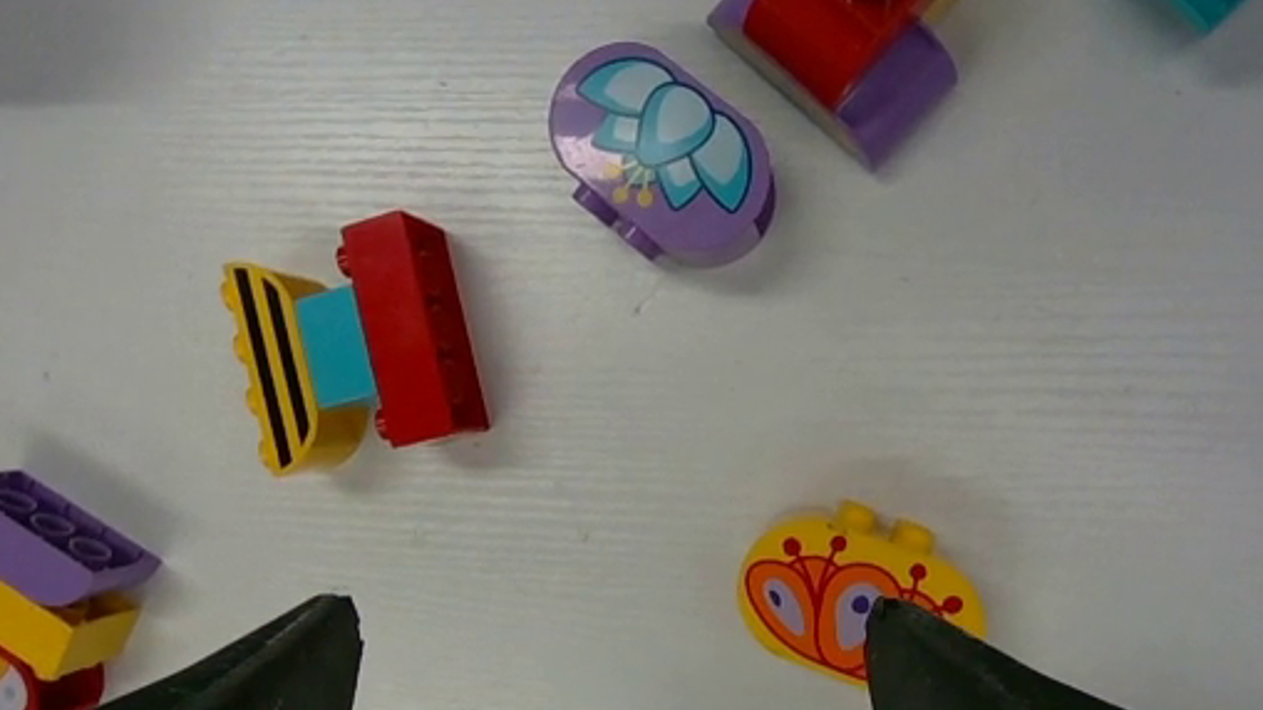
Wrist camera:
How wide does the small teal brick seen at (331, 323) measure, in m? Roughly 0.018 m.
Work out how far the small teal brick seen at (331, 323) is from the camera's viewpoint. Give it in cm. Roughly 27.2 cm.
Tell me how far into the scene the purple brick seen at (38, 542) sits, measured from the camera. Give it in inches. Approximately 11.7 in.
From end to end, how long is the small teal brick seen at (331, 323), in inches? 1.2 in.
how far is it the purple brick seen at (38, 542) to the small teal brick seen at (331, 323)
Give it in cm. That's roughly 11.9 cm.
